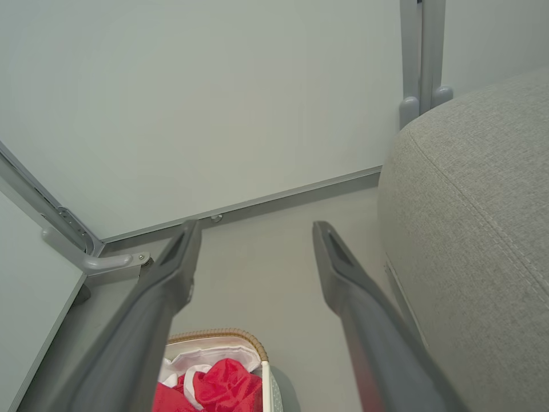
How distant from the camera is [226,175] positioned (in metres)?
0.74

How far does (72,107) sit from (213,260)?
510mm

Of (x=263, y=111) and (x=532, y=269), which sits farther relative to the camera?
(x=263, y=111)

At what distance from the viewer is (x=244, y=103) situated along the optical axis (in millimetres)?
620

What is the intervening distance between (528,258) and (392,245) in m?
0.23

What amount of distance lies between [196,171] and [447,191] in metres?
0.58

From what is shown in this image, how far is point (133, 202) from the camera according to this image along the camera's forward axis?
0.78 m

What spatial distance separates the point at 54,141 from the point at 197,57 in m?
0.43

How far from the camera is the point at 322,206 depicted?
80.4 centimetres

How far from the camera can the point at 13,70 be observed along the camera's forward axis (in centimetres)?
52.7

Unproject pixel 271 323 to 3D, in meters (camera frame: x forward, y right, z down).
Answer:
(0.587, -0.006, 0.246)

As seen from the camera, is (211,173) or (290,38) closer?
(290,38)

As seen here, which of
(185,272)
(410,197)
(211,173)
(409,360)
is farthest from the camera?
(211,173)

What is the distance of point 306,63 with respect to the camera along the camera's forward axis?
0.58 meters

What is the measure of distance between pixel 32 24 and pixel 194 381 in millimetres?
710

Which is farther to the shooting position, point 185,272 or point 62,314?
point 62,314

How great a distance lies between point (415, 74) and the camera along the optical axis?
607mm

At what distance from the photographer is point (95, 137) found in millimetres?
643

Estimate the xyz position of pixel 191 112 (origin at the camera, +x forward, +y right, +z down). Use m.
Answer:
(0.623, -0.190, -0.214)

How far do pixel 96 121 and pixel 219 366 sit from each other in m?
0.59

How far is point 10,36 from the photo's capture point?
1.591ft

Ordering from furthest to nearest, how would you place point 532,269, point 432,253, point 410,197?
point 410,197, point 432,253, point 532,269

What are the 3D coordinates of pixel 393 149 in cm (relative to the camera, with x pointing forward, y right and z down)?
(41.0, 16.6, -7.9)
